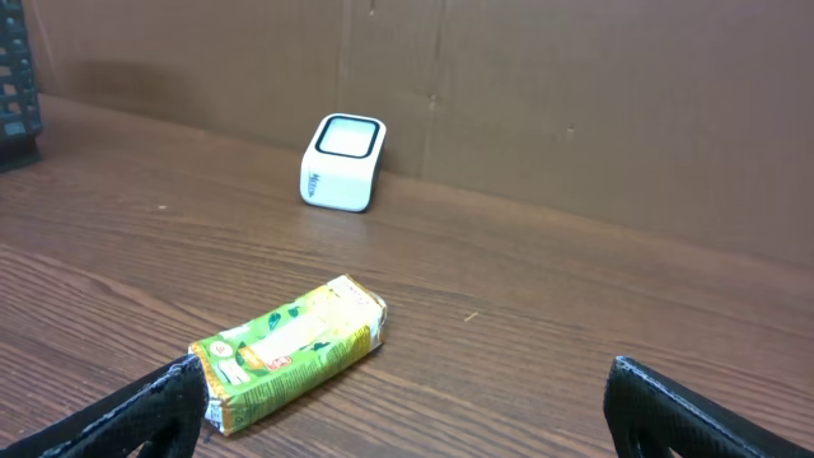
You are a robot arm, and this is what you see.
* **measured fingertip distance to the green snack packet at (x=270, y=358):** 0.20m
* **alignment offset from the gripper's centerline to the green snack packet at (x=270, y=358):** left by 0.09m; down by 0.12m
